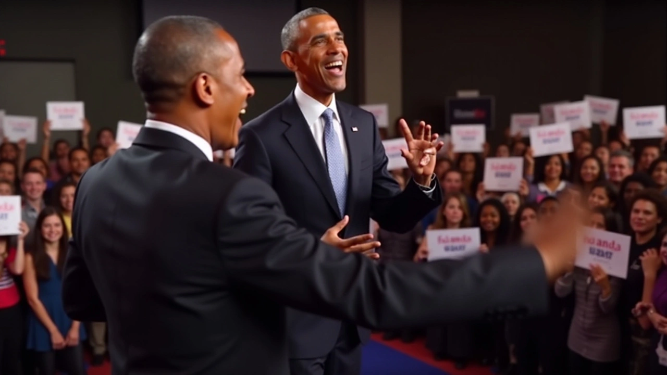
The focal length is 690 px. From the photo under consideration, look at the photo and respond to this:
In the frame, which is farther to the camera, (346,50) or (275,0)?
(275,0)

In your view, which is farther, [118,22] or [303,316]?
[118,22]

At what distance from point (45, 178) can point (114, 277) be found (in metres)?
4.78

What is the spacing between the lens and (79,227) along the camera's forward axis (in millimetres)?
1304

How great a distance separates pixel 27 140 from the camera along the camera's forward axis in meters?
6.87

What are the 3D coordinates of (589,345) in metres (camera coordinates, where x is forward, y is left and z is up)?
(3.67, -1.36, -0.84)

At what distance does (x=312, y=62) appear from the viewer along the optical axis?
204cm

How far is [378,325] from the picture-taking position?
1.07 meters

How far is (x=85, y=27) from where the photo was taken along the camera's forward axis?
27.8 ft

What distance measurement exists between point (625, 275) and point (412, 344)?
7.21 feet

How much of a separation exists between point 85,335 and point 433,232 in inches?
89.7

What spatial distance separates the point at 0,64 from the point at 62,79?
697 millimetres

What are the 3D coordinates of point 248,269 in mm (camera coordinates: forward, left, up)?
(1082, 132, -128)

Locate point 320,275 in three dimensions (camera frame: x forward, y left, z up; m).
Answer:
(1.07, 0.02, -0.14)

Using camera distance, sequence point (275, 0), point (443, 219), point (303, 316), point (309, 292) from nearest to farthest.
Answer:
point (309, 292), point (303, 316), point (443, 219), point (275, 0)

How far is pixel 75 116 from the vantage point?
691 centimetres

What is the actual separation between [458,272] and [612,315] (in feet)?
9.45

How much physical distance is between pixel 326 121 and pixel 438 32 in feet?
27.1

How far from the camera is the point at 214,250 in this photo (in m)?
1.09

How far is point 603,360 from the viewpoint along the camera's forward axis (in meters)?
3.62

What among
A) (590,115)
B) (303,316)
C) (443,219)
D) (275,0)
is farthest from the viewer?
(275,0)

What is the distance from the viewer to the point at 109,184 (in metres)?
1.22

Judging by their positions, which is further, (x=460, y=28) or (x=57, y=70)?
(x=460, y=28)
